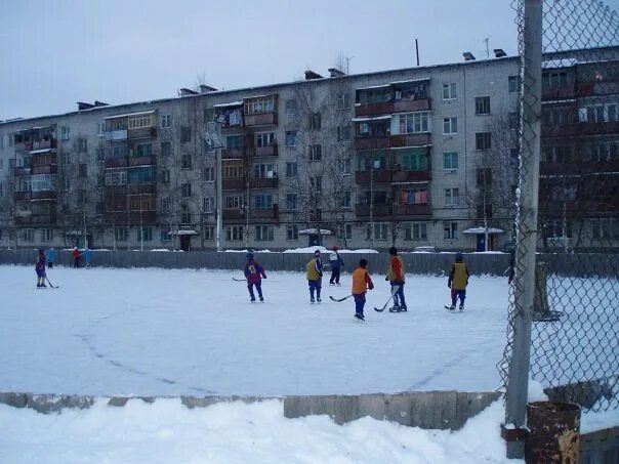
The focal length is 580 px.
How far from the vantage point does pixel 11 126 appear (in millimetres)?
61438

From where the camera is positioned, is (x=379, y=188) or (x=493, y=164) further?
(x=379, y=188)

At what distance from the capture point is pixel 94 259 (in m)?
38.1

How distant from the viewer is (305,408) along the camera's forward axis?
3.71m

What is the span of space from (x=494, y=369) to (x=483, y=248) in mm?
32968

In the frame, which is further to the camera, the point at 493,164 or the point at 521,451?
the point at 493,164

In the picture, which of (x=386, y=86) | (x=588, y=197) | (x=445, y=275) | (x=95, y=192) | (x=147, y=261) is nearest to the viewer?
(x=588, y=197)

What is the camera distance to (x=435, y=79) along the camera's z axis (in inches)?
1622

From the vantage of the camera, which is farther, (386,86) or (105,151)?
(105,151)

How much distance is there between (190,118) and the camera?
49.1 meters

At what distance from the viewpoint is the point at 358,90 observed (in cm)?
4338

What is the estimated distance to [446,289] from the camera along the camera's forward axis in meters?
20.7

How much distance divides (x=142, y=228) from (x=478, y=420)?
162 ft

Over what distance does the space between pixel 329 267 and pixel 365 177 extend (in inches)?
588

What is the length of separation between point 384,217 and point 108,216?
24048 millimetres

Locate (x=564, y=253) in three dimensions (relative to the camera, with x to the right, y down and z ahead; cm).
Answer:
(461, 39, 1051)

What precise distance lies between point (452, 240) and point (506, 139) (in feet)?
28.9

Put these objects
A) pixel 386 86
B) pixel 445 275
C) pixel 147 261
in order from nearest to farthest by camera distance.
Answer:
pixel 445 275 < pixel 147 261 < pixel 386 86

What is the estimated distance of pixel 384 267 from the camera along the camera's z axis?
27906 millimetres

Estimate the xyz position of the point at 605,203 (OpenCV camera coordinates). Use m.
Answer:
(2.16, -0.21, 4.24)

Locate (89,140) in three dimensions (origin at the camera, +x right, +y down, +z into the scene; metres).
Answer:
(-20.94, -8.69, 55.28)

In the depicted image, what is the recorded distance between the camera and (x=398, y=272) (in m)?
14.2

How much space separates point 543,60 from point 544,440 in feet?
7.02
